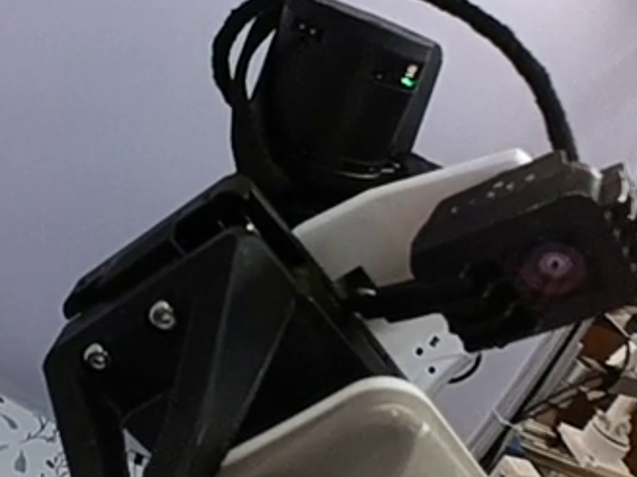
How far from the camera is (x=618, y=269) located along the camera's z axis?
0.139 metres

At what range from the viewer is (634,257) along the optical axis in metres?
0.137

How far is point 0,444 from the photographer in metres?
0.596

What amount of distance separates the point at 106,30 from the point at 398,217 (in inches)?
21.53

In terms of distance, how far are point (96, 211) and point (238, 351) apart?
59.0cm

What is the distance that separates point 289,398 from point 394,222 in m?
0.056

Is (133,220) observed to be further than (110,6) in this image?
Yes

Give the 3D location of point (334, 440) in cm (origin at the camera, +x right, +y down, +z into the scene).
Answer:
(0.3, 3.3, 10.4)

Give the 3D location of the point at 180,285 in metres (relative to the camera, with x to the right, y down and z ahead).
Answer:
(-0.030, 0.010, 0.144)

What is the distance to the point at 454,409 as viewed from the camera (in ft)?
2.537

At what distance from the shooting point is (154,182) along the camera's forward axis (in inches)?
26.41

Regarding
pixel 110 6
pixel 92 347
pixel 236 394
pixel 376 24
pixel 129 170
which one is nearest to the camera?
pixel 236 394

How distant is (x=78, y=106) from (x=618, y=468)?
124.4 centimetres

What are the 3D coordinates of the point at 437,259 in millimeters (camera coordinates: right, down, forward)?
(28, 5, 153)

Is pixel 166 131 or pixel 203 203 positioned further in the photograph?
pixel 166 131

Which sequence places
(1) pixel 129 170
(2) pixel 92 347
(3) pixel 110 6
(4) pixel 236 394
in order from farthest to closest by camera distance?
1. (1) pixel 129 170
2. (3) pixel 110 6
3. (2) pixel 92 347
4. (4) pixel 236 394

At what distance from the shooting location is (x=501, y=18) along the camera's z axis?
2.128 feet

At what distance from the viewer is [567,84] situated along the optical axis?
67.3 cm

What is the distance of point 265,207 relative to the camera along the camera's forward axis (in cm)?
16.9

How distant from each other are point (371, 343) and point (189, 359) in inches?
2.57

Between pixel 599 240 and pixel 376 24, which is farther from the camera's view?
pixel 376 24

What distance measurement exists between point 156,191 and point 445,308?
554mm

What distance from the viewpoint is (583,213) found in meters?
0.134
